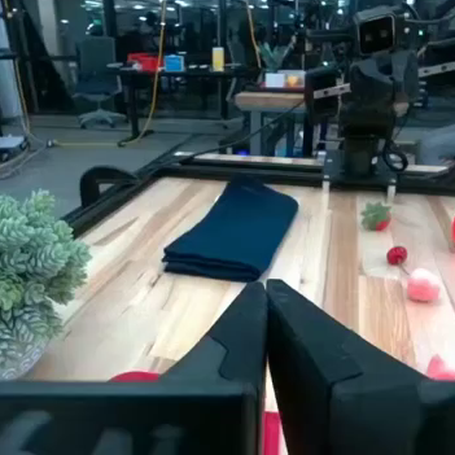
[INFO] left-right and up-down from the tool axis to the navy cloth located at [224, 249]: left 1.1 centimetres and down 13.8 centimetres
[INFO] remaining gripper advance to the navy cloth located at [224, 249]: 35.5 centimetres
